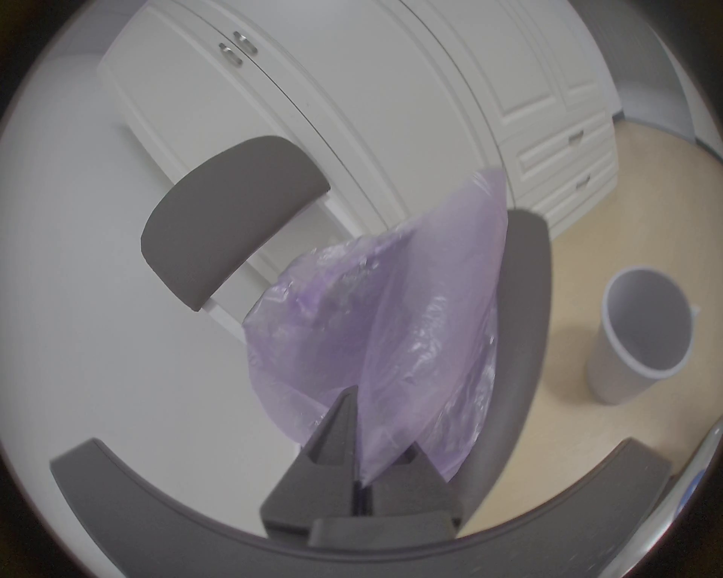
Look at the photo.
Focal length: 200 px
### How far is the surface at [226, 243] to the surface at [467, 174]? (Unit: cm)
60

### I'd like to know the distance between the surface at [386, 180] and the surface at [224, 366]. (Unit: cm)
72

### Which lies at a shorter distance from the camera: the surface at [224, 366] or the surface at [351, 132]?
surface at [351, 132]

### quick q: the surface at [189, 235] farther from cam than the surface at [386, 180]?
No.

